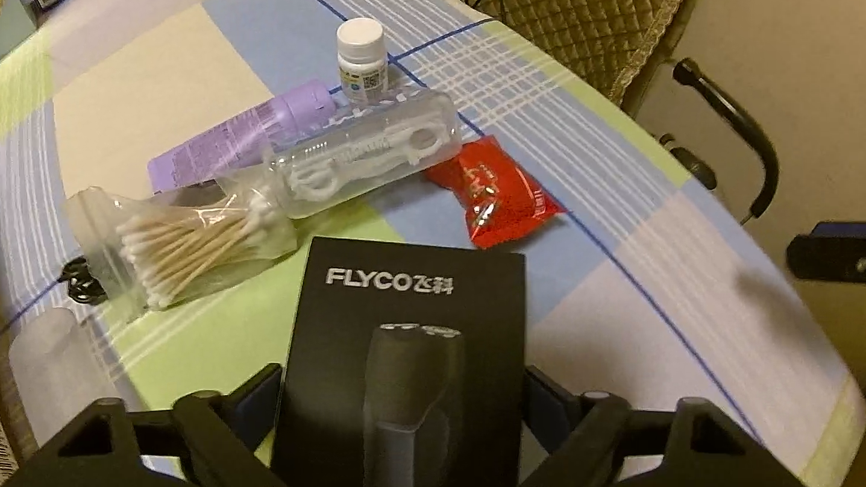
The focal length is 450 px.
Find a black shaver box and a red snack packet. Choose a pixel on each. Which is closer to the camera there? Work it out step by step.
Black shaver box: pixel (403, 393), depth ≈ 12.3 cm
Red snack packet: pixel (507, 205), depth ≈ 18.4 cm
Depths: 12.3 < 18.4
Closer to the camera: black shaver box
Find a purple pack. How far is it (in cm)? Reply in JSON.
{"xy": [235, 143], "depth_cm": 21.2}
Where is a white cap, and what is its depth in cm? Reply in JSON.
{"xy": [360, 37], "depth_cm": 20.9}
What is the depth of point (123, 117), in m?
0.24
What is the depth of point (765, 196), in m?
0.31
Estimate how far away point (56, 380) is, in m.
0.17
